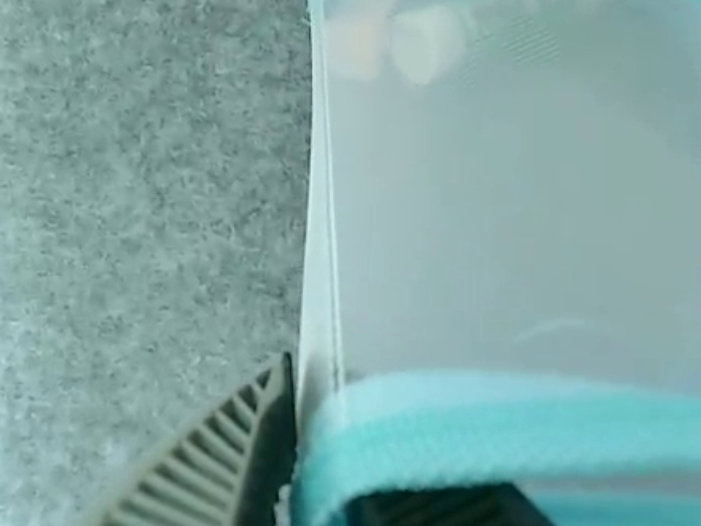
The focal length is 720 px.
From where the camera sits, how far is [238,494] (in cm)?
9.5

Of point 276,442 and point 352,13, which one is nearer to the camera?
point 276,442

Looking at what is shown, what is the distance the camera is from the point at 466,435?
0.10 metres

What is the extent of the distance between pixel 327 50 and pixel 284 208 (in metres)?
0.05

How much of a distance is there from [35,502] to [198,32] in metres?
0.16

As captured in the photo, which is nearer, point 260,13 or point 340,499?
point 340,499

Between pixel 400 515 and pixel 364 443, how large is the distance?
0.01m

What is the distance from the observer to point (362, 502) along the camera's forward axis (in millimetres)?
95

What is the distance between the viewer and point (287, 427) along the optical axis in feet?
0.39

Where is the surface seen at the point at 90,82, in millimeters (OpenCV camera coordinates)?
(-83, -58, 238)

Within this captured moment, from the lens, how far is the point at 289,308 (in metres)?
0.23

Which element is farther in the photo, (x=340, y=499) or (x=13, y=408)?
(x=13, y=408)

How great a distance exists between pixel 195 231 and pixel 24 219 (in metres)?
0.05

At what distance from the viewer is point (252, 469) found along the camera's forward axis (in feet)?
0.33

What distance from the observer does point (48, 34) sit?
23.9cm

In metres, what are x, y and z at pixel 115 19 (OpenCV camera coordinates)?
(-0.075, -0.078, 0.239)

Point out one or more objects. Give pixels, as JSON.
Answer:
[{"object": "pouch", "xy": [556, 187]}]

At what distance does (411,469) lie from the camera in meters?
0.10
